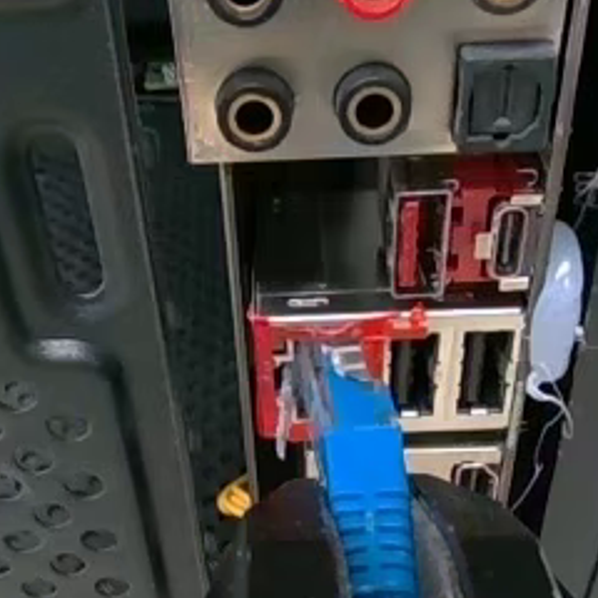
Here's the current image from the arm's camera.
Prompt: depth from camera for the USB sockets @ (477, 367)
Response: Maybe 0.120 m.

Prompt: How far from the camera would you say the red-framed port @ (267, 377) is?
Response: The camera is 0.119 m from the red-framed port @ (267, 377).

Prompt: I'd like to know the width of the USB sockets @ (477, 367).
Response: Probably around 0.015 m.

